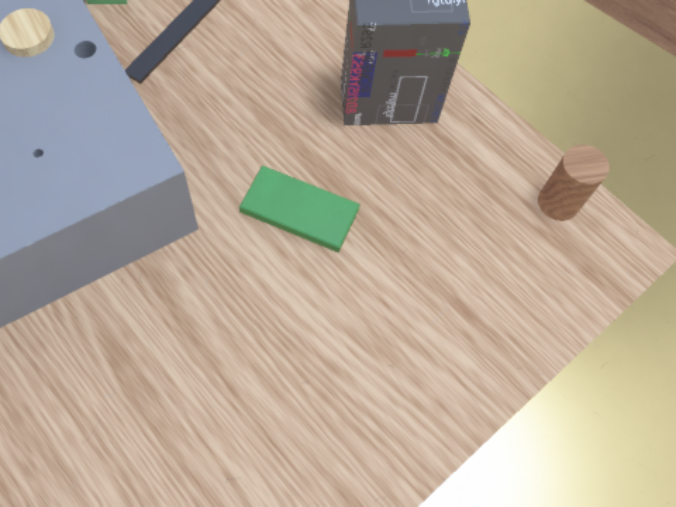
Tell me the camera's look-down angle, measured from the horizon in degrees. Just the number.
65

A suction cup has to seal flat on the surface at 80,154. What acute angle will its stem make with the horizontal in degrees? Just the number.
90

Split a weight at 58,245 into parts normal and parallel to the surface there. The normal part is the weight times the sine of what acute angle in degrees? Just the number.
0

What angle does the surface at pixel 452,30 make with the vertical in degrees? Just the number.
1

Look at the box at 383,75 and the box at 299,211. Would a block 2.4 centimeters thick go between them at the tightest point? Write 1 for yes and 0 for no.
1

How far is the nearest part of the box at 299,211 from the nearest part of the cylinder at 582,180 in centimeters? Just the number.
10.8

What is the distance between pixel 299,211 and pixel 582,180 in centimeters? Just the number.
15.6

